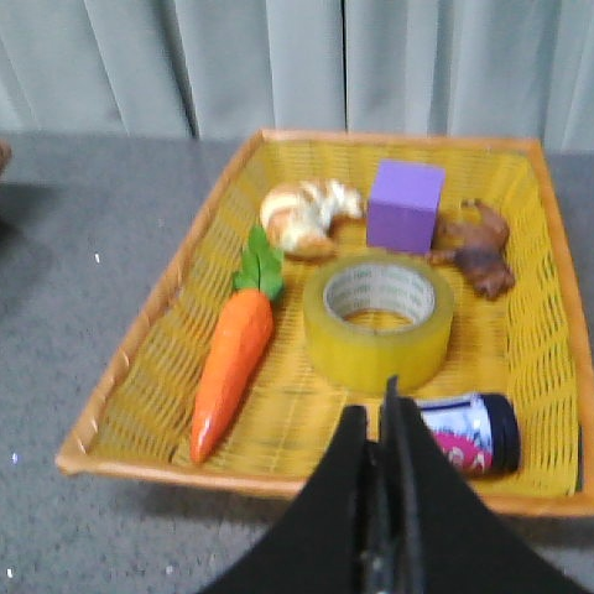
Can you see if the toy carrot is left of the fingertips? Yes.
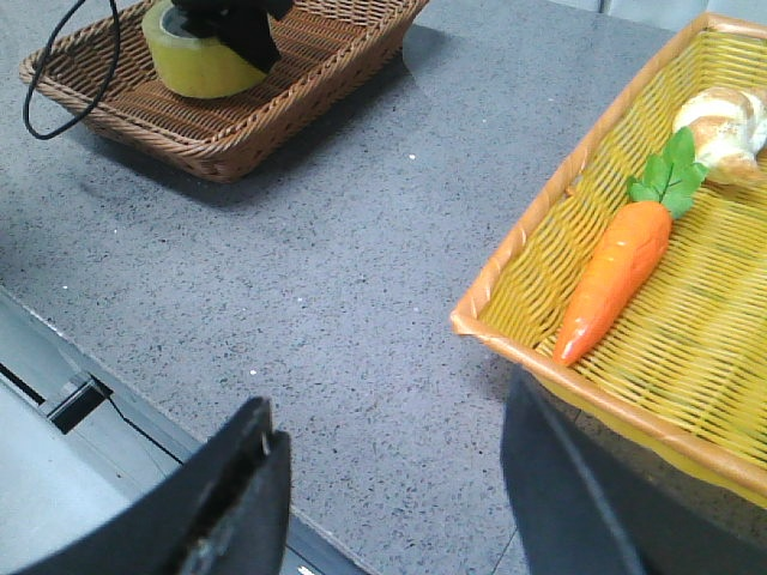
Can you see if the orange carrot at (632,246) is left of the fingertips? No.
